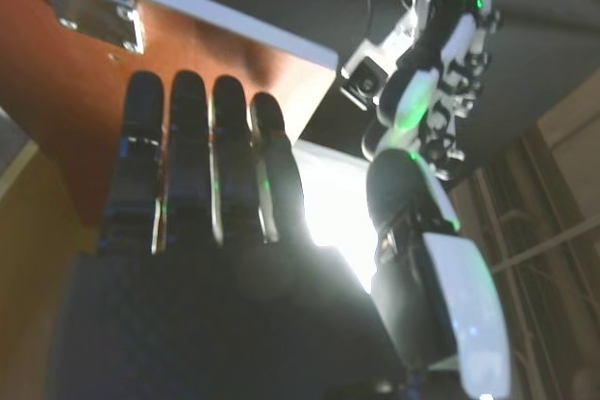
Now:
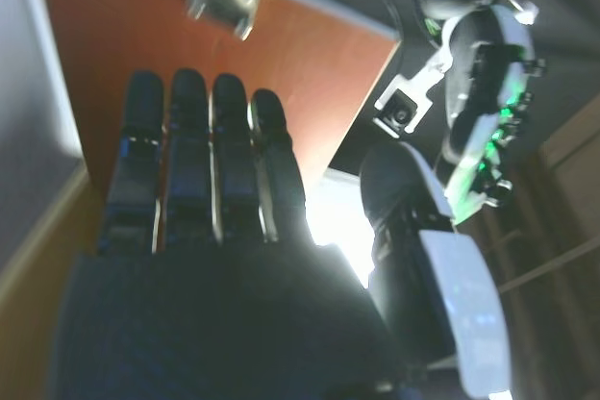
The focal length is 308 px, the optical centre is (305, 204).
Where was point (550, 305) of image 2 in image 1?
[545, 284]
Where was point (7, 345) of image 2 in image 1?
out of view
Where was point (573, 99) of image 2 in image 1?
[569, 72]
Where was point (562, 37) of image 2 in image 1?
[558, 5]
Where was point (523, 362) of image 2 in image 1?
[516, 341]
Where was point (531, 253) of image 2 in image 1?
[527, 233]
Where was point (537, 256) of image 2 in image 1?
[534, 236]
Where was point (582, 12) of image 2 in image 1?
out of view
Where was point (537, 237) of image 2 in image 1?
[534, 217]
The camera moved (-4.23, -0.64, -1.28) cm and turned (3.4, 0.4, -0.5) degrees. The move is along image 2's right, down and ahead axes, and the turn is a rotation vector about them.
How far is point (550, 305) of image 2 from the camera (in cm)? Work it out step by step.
Same point in image 1: (545, 284)
Lens distortion: too large to triangulate
Depth ~ 165.5 cm
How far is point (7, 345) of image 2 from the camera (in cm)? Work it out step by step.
Same point in image 1: out of view, so can't triangulate
Depth ~ 22.9 cm
